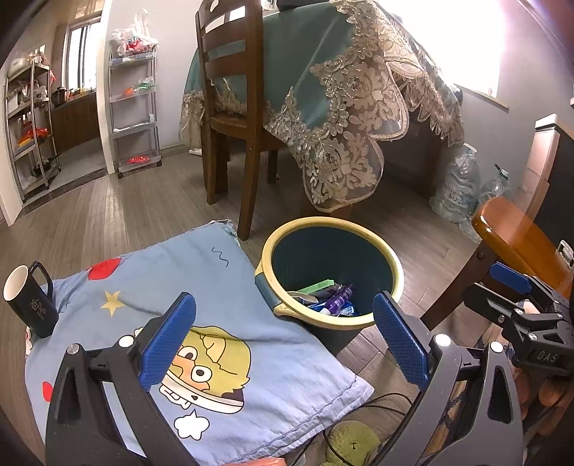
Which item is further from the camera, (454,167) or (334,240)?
(454,167)

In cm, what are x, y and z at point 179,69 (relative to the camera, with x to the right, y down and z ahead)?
(-76.6, -120.7, 113.1)

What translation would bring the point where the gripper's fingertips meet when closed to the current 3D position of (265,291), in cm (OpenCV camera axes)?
(-2.9, 5.1, 19.8)

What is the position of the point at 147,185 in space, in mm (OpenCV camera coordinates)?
(-809, -295, 1103)

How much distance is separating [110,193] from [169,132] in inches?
27.30

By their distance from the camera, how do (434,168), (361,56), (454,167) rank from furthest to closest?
1. (434,168)
2. (454,167)
3. (361,56)

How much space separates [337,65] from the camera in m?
0.305

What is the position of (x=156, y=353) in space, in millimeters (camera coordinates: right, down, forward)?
(-49, 45, 65)

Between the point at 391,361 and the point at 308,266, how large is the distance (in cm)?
35.3

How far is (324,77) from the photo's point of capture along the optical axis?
0.345 meters

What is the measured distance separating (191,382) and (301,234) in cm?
34.9

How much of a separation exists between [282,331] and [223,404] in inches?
5.25

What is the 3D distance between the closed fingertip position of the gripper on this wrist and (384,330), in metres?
0.063

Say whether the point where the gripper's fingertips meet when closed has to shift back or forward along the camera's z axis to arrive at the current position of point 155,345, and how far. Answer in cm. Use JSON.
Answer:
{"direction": "back", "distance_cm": 6.6}

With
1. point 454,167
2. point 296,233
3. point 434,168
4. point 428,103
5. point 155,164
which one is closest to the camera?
point 296,233

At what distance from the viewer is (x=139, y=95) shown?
0.970 m

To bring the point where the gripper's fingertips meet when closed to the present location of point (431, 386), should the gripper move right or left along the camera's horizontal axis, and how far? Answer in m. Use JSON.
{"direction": "right", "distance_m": 0.045}

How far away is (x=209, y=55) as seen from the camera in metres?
0.563

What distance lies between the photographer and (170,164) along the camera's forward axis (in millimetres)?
1353

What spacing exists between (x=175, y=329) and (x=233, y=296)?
10.20 inches

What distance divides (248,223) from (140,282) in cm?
48.2

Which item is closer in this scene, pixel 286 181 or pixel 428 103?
pixel 428 103

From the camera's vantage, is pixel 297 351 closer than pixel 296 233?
Yes

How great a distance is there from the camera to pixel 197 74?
672 mm

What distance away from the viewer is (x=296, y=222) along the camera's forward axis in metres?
0.457

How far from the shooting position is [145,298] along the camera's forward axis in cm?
30.5

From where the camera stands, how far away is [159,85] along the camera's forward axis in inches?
43.46
